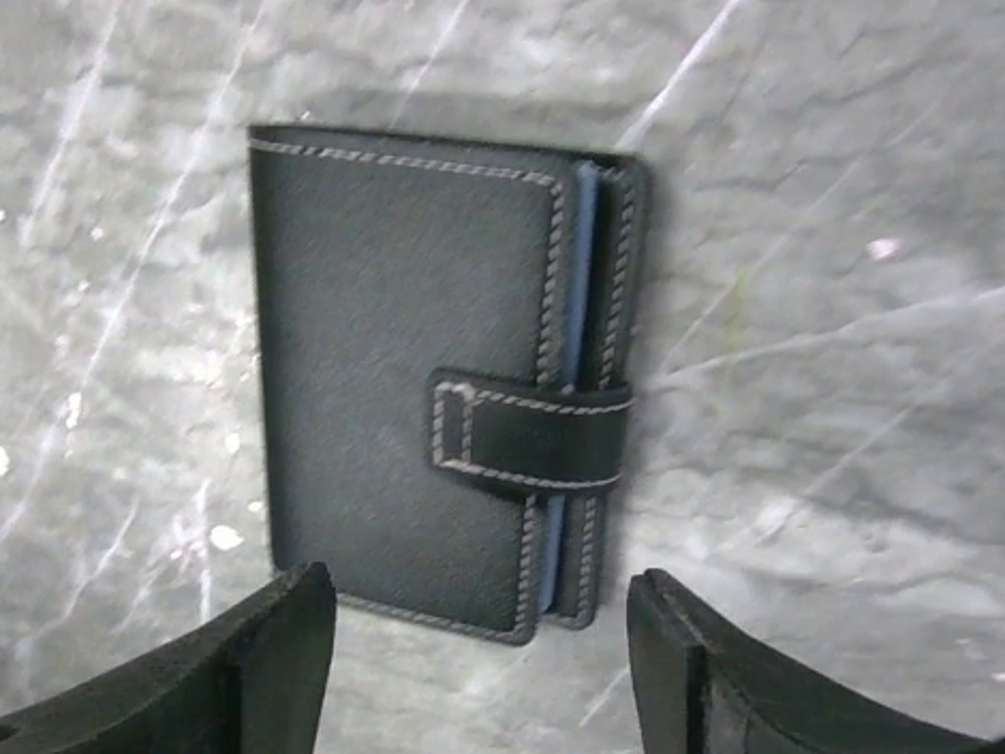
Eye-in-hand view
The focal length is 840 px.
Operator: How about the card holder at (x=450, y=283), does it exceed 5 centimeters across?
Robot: yes
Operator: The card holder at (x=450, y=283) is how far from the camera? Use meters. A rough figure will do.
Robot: roughly 0.16 meters
